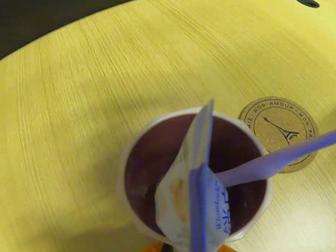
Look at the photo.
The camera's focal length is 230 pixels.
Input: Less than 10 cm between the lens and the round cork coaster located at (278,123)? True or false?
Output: false
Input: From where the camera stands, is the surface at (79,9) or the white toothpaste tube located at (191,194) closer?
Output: white toothpaste tube located at (191,194)
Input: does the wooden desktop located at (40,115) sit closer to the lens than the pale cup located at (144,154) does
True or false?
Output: false
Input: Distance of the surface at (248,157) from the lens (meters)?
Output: 0.128
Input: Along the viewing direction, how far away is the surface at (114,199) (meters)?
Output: 0.201
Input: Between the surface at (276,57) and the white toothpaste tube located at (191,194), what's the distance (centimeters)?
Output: 27.0
